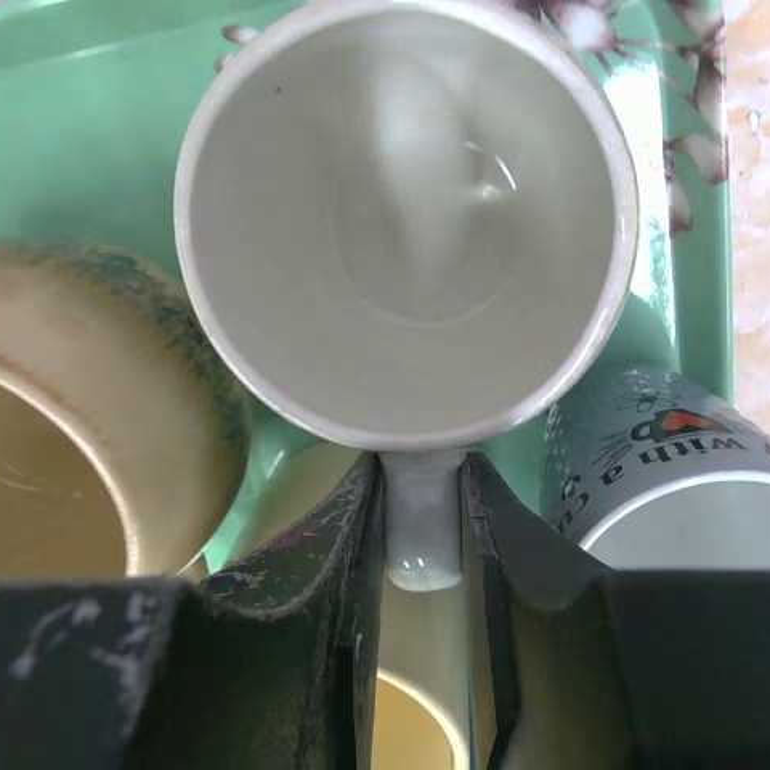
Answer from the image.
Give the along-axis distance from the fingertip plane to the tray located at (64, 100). 10.2 cm
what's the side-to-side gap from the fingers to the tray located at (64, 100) left 10.7 cm
